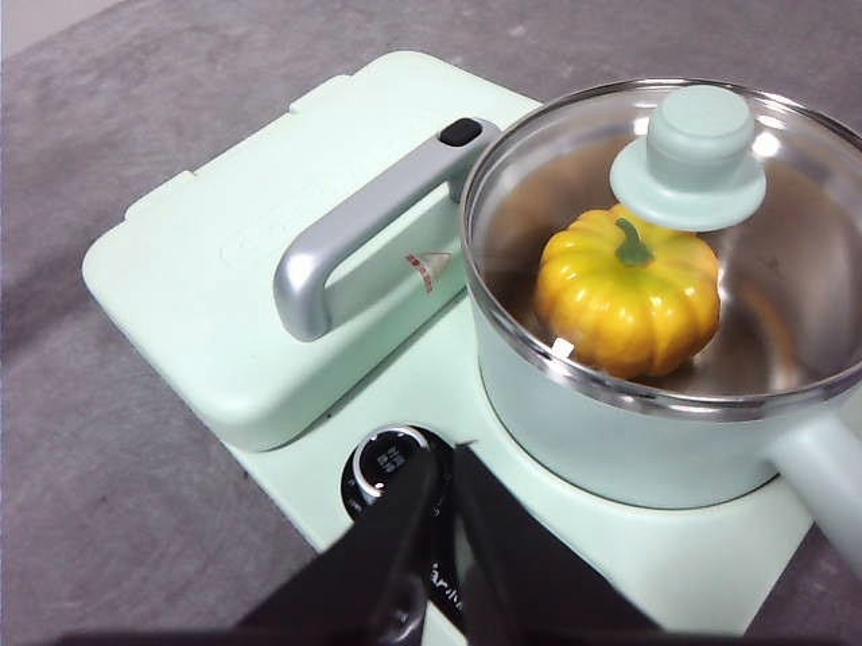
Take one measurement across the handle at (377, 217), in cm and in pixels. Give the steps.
Physical span: about 13.2 cm
Edges: (280, 315), (476, 119)
Span in the image = sqrt((476 - 280)^2 + (315 - 119)^2) = 277 px
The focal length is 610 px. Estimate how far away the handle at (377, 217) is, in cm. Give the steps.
Depth = focal length * physical span / span in the image = 610 * 13.2 / 277 = 29.1 cm
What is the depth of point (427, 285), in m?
0.300
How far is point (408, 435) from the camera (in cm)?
25.6
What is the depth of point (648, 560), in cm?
23.6
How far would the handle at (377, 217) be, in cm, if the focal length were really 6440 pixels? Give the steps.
Depth = focal length * physical span / span in the image = 6440 * 13.2 / 277 = 306.9 cm
